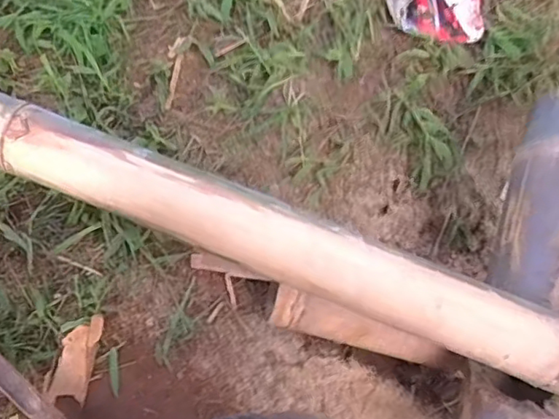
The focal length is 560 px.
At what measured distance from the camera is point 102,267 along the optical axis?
66.4 cm

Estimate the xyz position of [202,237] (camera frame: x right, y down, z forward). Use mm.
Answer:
(-73, 27, 511)

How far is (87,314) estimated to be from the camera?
0.64m

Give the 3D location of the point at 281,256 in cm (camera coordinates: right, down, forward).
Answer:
(-0.1, 4.3, 50.4)

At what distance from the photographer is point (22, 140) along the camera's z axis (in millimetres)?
503

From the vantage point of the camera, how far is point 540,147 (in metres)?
0.63

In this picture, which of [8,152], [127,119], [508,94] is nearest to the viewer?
[8,152]

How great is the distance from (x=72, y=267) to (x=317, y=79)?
1.349 feet

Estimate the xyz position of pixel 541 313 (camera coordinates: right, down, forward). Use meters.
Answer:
(0.225, 0.095, 0.528)

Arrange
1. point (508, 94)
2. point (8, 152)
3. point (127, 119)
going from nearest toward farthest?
point (8, 152) → point (127, 119) → point (508, 94)

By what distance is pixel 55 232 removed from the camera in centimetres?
67.5

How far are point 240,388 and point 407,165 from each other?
0.36m

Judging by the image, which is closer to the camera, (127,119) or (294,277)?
(294,277)

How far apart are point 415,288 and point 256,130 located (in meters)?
0.34

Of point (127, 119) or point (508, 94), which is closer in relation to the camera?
point (127, 119)

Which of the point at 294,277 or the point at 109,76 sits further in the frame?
the point at 109,76

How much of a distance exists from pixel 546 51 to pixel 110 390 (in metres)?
0.74

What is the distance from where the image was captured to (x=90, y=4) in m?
0.76

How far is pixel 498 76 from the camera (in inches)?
33.56

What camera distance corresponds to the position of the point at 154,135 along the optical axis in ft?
2.35

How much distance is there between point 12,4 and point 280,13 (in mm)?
365

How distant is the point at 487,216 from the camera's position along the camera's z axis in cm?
78.2

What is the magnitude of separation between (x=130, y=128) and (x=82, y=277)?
214 mm
